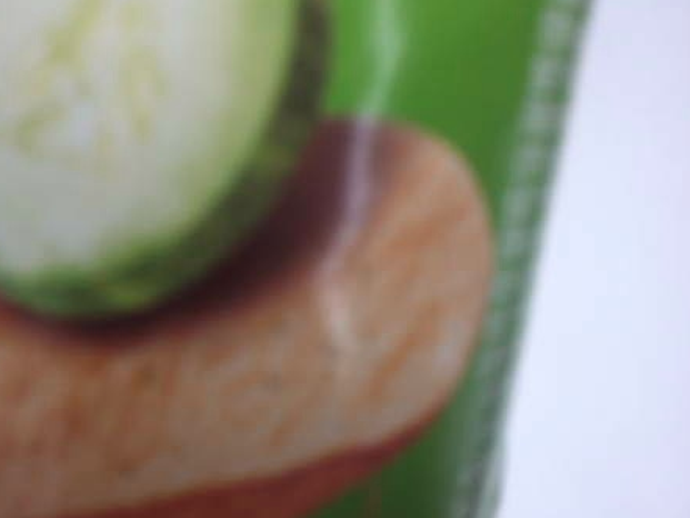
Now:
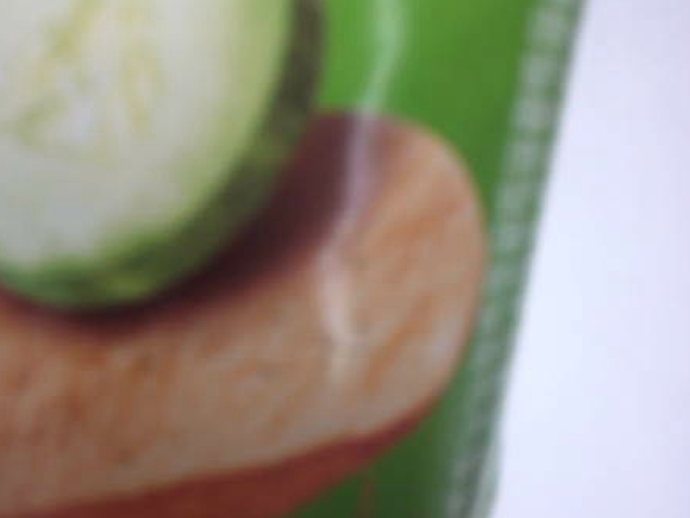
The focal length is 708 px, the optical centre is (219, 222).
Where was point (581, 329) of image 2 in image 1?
[630, 242]
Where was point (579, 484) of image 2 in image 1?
[621, 398]
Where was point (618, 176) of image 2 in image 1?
[677, 85]
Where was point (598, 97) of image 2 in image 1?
[659, 3]
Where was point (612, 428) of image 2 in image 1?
[658, 342]
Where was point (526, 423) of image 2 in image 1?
[569, 336]
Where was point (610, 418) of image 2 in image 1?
[656, 333]
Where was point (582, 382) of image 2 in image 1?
[629, 296]
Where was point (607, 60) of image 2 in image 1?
out of view
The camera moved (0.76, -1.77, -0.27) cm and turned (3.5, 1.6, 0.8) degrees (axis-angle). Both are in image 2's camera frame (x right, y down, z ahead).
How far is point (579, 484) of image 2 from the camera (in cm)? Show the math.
Match in image 1: (621, 398)
Lens distortion: small
With the camera's turn undone = (621, 398) rotated by (-3.5, -1.6, -0.8) degrees = (604, 436)
Disparity in y = 436 - 484 = -48 px
Pixels from centre = 436 - 222 = 214 px
Depth = (focal length * move down - pixels from centre * move ahead) / disparity = (708 * (-1.77) - 214 * (-0.27)) / (-48) = (-1253.16 - (-57.78)) / (-48) = -1195.38 / (-48) = 24.9 cm
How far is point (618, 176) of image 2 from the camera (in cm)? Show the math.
Match in image 1: (677, 85)
Lens distortion: small
With the camera's turn undone = (677, 85) rotated by (-3.5, -1.6, -0.8) degrees = (643, 125)
Disparity in y = 125 - 176 = -51 px
Pixels from centre = 125 - 222 = -97 px
Depth = (focal length * move down - pixels from centre * move ahead) / disparity = (708 * (-1.77) - (-97) * (-0.27)) / (-51) = (-1253.16 - 26.19) / (-51) = -1279.35 / (-51) = 25.1 cm
